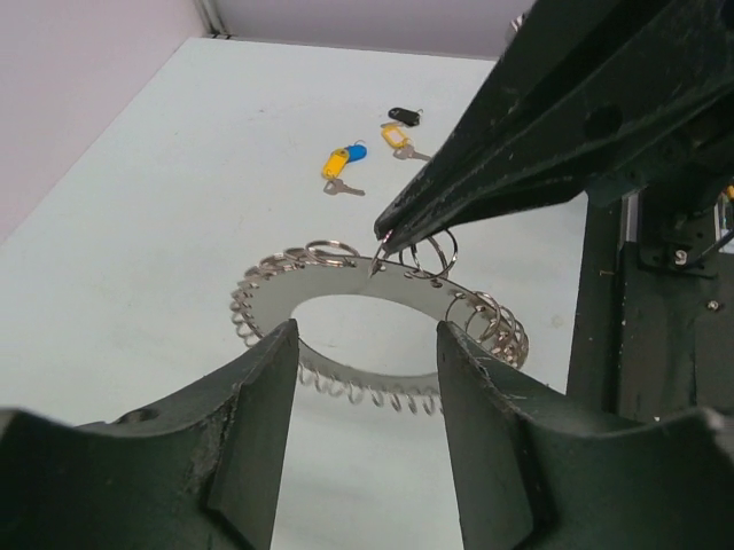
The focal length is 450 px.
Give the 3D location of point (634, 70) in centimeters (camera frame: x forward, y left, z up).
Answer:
(11.2, -6.7, 5.3)

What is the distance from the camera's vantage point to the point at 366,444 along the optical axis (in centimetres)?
39.4

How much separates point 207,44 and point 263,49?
119mm

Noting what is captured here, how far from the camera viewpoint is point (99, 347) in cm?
48.4

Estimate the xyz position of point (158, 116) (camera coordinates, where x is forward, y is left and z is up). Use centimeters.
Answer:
(70.1, 33.4, 25.6)

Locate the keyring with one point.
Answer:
[345, 288]

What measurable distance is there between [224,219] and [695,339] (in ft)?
1.711

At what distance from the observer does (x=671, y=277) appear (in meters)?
0.437

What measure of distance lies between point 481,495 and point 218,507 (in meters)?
0.052

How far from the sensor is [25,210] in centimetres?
60.9

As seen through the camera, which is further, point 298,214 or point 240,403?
point 298,214

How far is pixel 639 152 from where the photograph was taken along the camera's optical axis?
14.2 cm

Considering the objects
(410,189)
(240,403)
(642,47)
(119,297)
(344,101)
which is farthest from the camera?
(344,101)

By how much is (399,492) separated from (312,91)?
578mm

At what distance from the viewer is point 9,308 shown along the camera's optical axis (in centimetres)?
52.8

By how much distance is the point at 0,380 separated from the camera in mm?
476

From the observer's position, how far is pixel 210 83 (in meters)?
0.735

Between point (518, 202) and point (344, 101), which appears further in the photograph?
point (344, 101)
